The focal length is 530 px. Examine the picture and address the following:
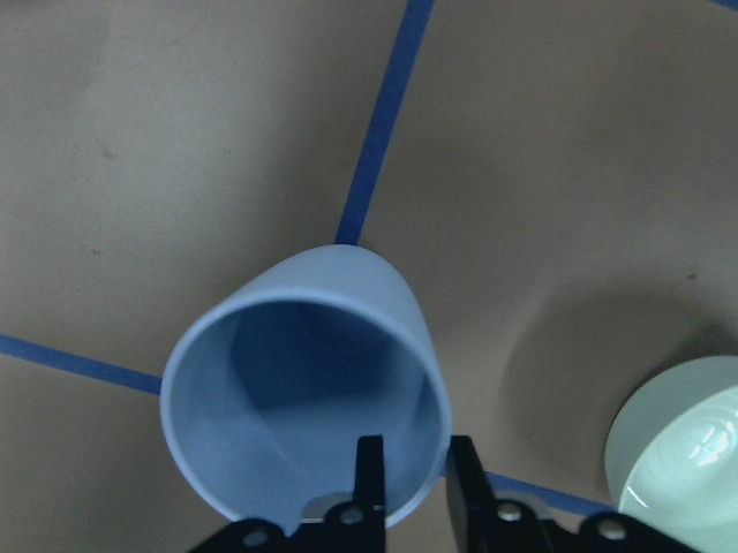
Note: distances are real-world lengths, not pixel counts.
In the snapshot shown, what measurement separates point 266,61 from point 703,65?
17.5 cm

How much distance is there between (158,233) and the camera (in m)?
0.237

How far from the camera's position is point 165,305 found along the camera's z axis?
0.247 meters

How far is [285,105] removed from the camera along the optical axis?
0.220m

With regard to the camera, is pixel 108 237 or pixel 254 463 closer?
pixel 254 463

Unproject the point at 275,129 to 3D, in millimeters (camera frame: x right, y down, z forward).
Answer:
(-40, -62, 223)

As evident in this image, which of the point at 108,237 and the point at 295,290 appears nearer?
the point at 295,290

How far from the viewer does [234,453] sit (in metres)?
0.167

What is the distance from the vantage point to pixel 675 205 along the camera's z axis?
0.750ft

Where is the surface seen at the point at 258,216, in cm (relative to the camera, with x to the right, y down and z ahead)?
(-4.9, -2.7, 23.4)

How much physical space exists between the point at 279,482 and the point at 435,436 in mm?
55

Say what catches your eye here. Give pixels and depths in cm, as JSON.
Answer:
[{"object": "cup wall", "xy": [306, 393], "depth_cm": 20.7}]

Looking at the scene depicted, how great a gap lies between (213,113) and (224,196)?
0.034 meters

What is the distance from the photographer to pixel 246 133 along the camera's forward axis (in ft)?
0.734

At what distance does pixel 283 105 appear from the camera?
0.220 m

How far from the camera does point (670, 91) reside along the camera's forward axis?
0.707ft

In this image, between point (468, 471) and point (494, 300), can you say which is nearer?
point (468, 471)

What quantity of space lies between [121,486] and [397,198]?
0.206m
